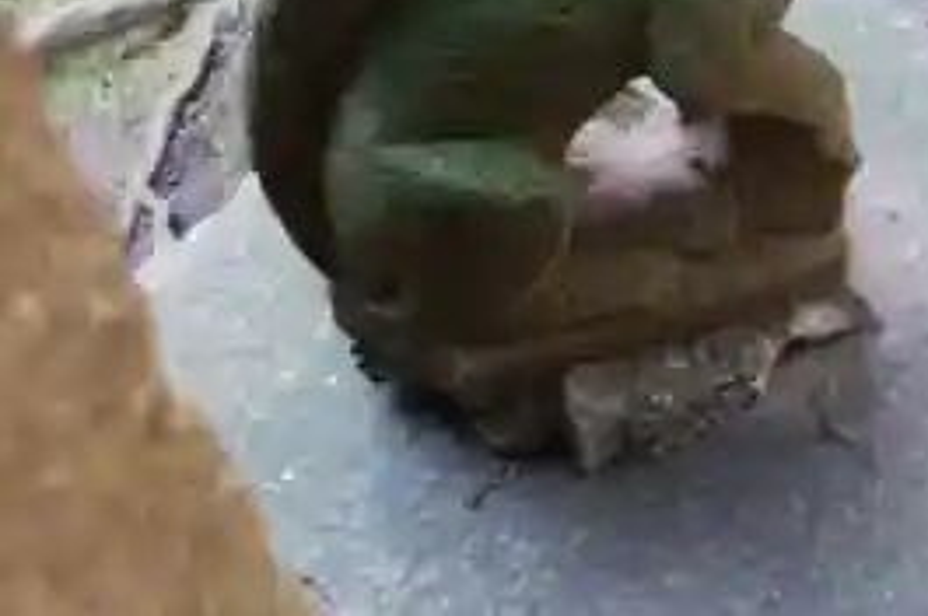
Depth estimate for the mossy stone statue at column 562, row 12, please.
107.1 centimeters.
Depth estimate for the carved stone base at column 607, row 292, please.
113.0 centimeters.
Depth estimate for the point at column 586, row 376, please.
112.7 centimeters.
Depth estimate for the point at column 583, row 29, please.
107.4 centimeters.
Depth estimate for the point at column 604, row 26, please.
107.5 centimeters.
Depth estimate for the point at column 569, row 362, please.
112.6 centimeters.
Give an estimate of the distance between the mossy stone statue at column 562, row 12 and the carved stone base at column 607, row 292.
11.0 centimeters.
